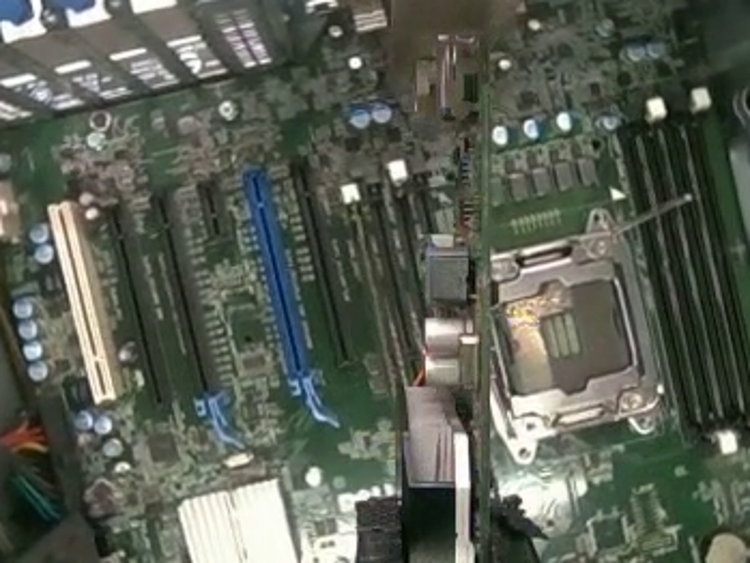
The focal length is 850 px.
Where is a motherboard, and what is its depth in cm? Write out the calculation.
Position in the image: (215, 248)
Opposite edges: (66, 431), (744, 256)
Span in the image = sqrt((744 - 66)**2 + (431 - 256)**2) = 700 px
Actual span ~ 30.8 cm
Distance = focal length * actual span / span in the image = 850 * 30.8 / 700 = 37.4 cm
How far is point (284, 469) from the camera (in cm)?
37.0
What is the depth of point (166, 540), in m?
0.368
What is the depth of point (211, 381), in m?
0.367
